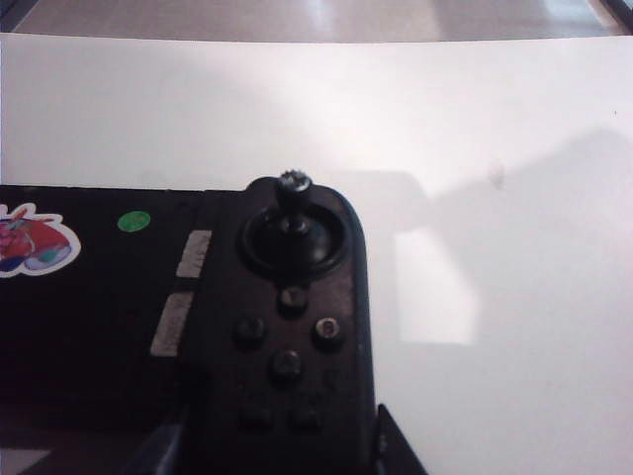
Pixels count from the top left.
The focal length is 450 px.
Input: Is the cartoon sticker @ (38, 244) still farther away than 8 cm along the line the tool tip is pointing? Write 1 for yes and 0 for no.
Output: 0
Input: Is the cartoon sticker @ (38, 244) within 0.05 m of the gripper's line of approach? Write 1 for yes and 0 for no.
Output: 0
